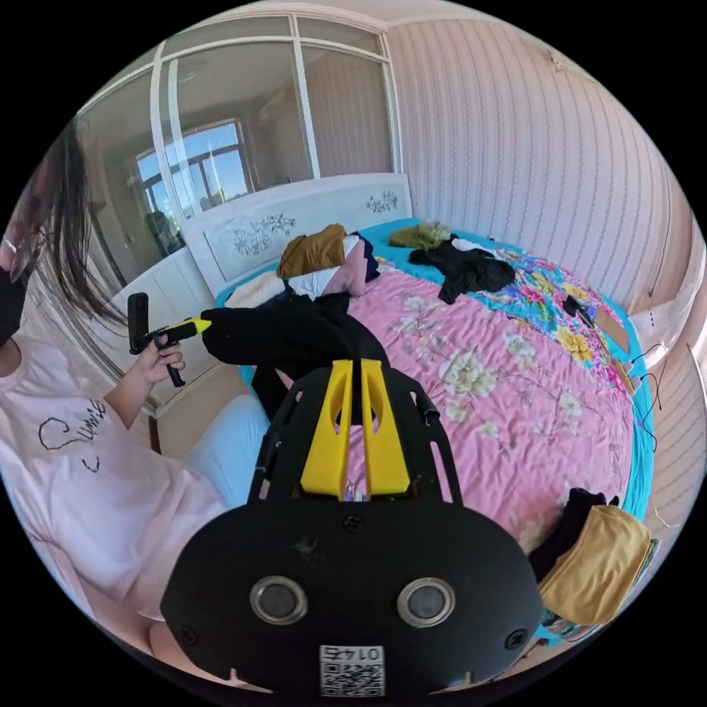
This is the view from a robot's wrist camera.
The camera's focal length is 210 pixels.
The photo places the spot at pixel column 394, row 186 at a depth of 1.25 m.
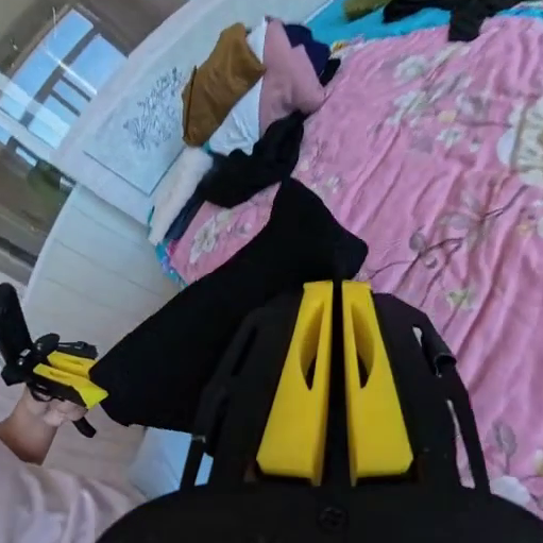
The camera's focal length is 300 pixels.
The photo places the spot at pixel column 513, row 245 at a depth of 0.21 m.
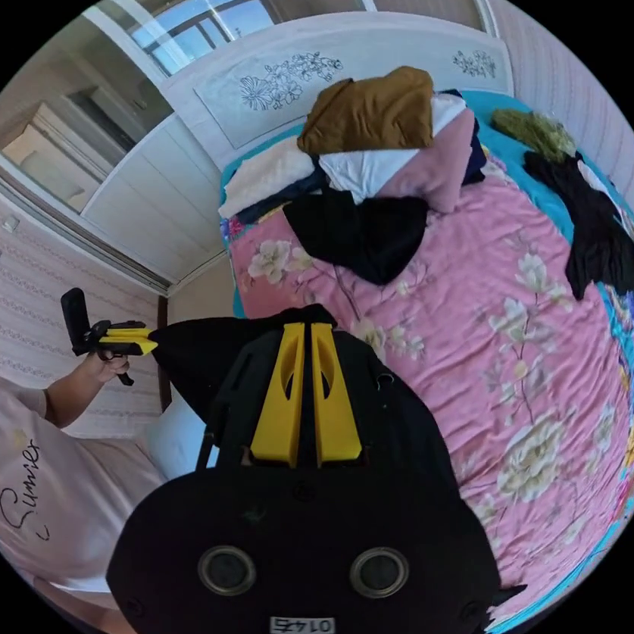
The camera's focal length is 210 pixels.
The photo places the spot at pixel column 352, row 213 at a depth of 0.37 m.
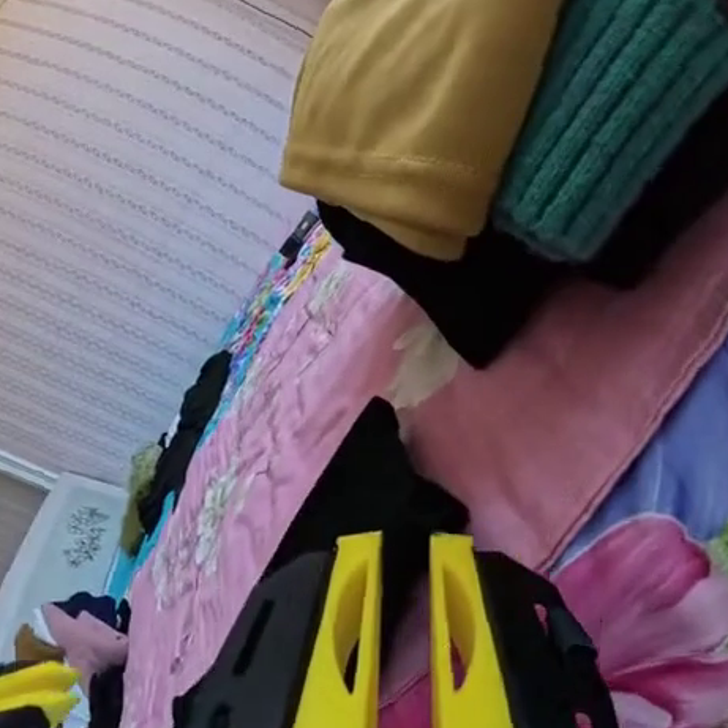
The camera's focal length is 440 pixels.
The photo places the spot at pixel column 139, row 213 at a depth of 1.46 m.
